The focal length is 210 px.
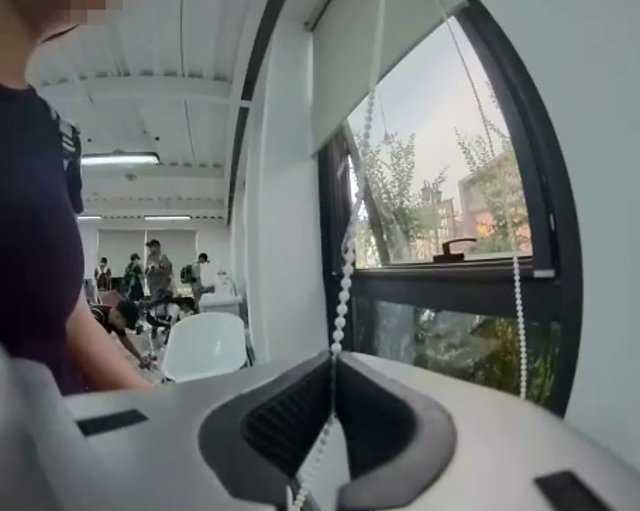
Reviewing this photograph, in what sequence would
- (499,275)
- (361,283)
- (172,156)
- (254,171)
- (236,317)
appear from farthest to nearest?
(172,156)
(236,317)
(254,171)
(361,283)
(499,275)

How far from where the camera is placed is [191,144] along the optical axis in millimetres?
2437

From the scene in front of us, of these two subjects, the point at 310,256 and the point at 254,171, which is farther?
the point at 254,171

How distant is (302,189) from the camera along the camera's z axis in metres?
0.83

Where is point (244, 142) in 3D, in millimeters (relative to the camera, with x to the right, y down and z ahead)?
(-929, -1351, 2325)

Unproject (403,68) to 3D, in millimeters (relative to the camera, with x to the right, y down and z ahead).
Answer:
(281, -657, 555)

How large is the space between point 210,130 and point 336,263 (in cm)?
251.4

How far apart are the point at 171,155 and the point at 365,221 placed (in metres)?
3.22

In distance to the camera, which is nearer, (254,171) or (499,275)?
(499,275)

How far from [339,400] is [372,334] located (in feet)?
2.94

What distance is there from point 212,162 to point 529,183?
3684mm

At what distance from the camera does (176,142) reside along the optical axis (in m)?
2.36

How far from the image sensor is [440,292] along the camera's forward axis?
418 mm

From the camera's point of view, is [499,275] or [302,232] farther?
[302,232]

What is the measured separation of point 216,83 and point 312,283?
2045 millimetres

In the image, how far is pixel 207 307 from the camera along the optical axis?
2326 millimetres

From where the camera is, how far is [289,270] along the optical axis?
31.81 inches

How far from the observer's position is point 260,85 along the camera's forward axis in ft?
4.64

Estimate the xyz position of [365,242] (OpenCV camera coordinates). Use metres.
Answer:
(0.201, -0.056, 0.916)

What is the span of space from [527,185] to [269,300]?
2.627ft

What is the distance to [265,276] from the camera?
781 millimetres

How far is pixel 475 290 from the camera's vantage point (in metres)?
0.34

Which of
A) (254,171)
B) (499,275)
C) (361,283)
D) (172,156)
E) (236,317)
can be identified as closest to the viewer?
(499,275)
